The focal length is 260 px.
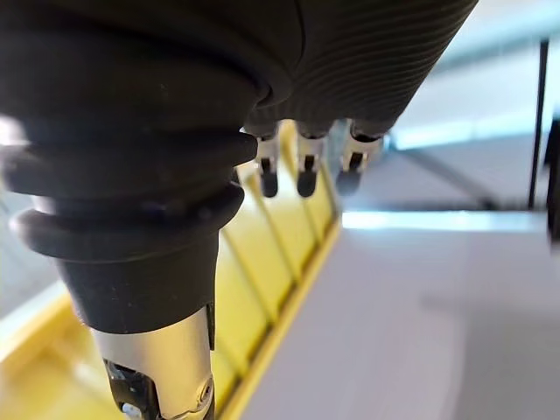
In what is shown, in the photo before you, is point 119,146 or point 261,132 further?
point 261,132

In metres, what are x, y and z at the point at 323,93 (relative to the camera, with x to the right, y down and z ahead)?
(0.016, -0.041, 0.086)

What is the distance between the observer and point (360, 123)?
107 mm

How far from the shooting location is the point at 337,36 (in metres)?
0.062

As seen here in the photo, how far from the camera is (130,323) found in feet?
0.215

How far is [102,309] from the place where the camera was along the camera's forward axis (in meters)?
0.062

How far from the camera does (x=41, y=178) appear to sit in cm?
4.7

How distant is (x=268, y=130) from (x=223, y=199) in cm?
6.6

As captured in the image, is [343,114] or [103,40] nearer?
[103,40]

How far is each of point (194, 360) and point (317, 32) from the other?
92mm

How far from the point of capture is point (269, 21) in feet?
0.167

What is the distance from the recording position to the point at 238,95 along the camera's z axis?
0.202ft

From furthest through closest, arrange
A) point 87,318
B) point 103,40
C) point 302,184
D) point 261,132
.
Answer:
point 302,184, point 261,132, point 87,318, point 103,40

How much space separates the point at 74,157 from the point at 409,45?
0.260 feet

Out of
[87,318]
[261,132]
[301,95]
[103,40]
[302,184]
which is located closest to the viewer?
[103,40]

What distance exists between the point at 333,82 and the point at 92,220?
74mm

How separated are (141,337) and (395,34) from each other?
0.098 m

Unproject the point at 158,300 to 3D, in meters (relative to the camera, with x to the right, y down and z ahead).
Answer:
(-0.028, 0.020, 0.065)

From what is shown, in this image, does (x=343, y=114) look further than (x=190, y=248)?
Yes

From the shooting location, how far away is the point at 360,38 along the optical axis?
6.3cm

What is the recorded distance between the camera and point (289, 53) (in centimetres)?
6.2

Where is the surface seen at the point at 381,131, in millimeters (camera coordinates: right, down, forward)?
(47, -38, 113)
